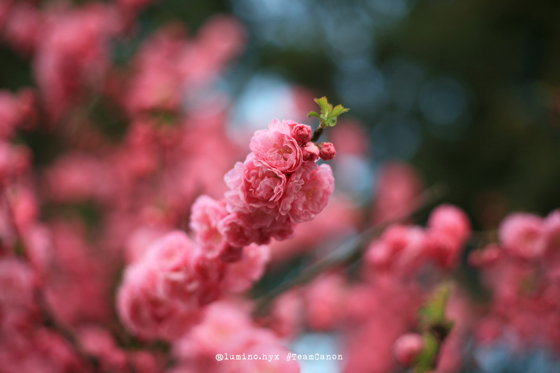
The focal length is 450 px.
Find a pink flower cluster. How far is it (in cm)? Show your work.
Pixel: (180, 285)
Opposite edges: (118, 310), (267, 248)
Span in the image = sqrt((267 - 118)^2 + (310 - 248)^2) = 161 px
Physical span: about 7.4 cm
Distance = focal length * physical span / span in the image = 450 * 7.4 / 161 = 20.7 cm
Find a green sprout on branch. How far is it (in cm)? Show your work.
Pixel: (325, 115)
Opposite edges: (311, 141), (332, 105)
Span in the image = sqrt((332 - 311)^2 + (141 - 105)^2) = 42 px
Physical span: about 1.5 cm
Distance = focal length * physical span / span in the image = 450 * 1.5 / 42 = 16.1 cm
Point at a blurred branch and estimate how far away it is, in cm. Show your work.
Pixel: (347, 250)
Opposite edges: (254, 308), (445, 188)
Span in the image = sqrt((445 - 254)^2 + (308 - 188)^2) = 226 px
Physical span: about 14.0 cm
Distance = focal length * physical span / span in the image = 450 * 14.0 / 226 = 27.9 cm
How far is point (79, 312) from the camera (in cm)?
41.9
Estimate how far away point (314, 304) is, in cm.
40.8
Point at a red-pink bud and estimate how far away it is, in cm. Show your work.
Pixel: (407, 348)
Opposite edges: (399, 363), (415, 333)
Span in the image = sqrt((415 - 399)^2 + (363 - 333)^2) = 34 px
Physical span: about 1.7 cm
Distance = focal length * physical span / span in the image = 450 * 1.7 / 34 = 22.5 cm
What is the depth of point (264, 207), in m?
0.166
